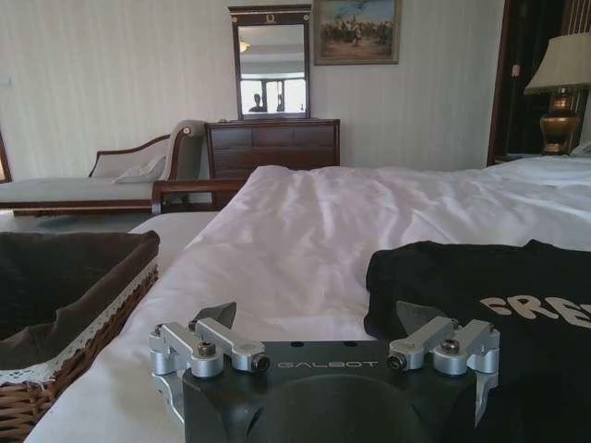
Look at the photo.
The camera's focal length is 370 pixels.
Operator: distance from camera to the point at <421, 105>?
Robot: Close to 3.443 m.
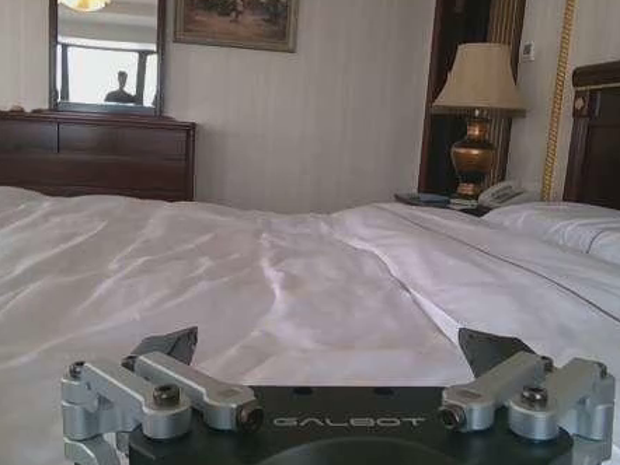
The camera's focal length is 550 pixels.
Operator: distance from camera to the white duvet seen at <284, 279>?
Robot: Close to 0.937 m.
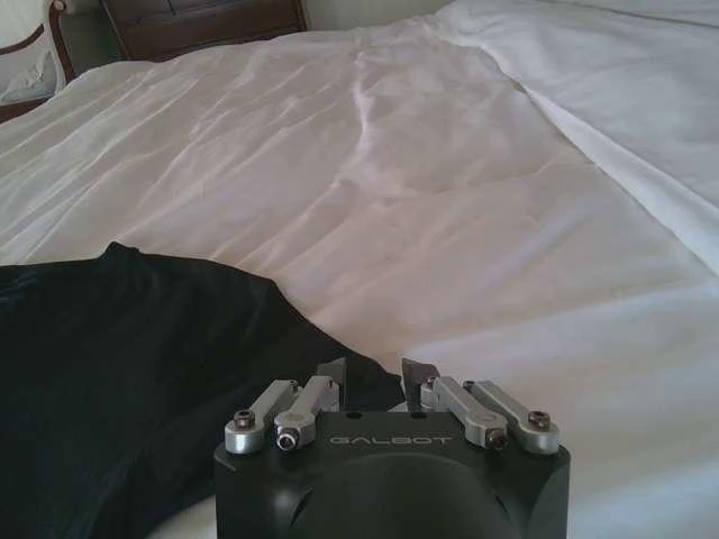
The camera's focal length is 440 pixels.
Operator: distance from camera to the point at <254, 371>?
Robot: Close to 0.289 m.
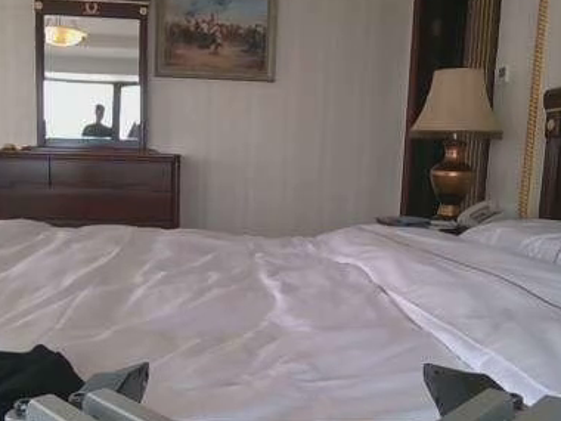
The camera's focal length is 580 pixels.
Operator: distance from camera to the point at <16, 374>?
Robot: Close to 0.638 m.
